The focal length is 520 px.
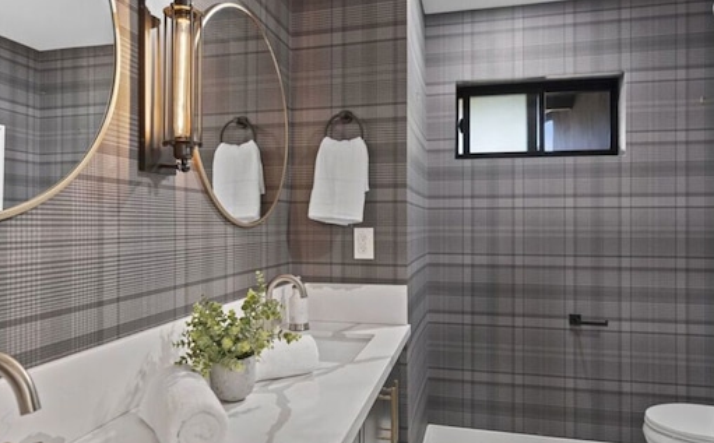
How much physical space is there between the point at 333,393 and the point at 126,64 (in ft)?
2.98

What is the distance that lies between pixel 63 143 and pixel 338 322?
1364 mm

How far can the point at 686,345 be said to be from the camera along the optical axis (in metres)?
2.73

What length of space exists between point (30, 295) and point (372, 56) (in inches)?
62.6

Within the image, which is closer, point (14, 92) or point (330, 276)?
point (14, 92)

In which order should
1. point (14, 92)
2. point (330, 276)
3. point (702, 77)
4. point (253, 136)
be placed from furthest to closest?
1. point (702, 77)
2. point (330, 276)
3. point (253, 136)
4. point (14, 92)

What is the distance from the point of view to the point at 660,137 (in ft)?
9.02

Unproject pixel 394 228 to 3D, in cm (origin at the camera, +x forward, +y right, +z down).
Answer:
(212, 15, 3)

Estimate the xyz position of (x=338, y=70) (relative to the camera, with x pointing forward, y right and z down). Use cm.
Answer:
(218, -8, -63)

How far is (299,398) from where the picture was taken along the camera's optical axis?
1.24 meters

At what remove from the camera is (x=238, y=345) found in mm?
1176

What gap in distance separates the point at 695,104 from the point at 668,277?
0.90m

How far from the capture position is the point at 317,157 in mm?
2124

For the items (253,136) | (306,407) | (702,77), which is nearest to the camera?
(306,407)

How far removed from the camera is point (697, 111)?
270cm

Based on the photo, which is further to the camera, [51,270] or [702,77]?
[702,77]

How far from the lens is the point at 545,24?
9.39 feet

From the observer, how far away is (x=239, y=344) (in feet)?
3.87

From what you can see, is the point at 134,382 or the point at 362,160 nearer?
the point at 134,382

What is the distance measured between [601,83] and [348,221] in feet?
5.87

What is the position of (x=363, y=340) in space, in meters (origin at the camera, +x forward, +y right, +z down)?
(1.87, 0.02, 0.42)

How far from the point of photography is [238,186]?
170cm

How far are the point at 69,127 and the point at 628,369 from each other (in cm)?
284
